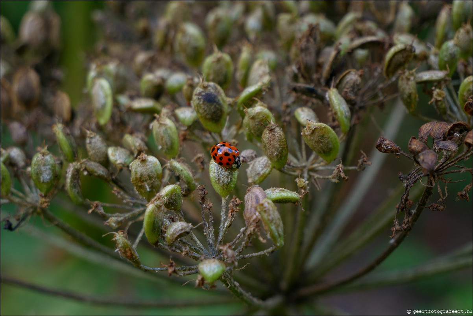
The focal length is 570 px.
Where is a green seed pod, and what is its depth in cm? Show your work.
Position in the image: (210, 106)
Endpoints: (204, 82), (217, 132)
Apparent size = √((217 - 204)² + (132 - 82)²) = 52 px
Real size ≈ 1.0 cm
Depth = focal length × real size / apparent size = 570 × 1.0 / 52 = 11.0 cm
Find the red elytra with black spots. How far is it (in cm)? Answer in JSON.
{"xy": [226, 155], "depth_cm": 10.3}
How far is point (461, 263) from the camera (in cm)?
13.2
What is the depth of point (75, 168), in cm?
11.6
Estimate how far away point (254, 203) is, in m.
0.098
